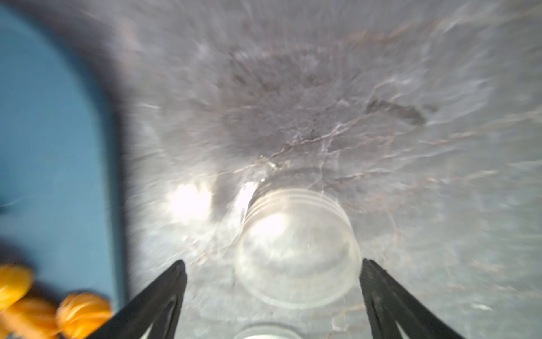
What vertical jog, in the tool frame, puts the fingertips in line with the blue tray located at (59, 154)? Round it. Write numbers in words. five centimetres up
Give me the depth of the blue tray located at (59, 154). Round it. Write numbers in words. ten centimetres
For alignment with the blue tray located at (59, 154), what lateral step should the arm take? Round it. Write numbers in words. eleven centimetres to the left
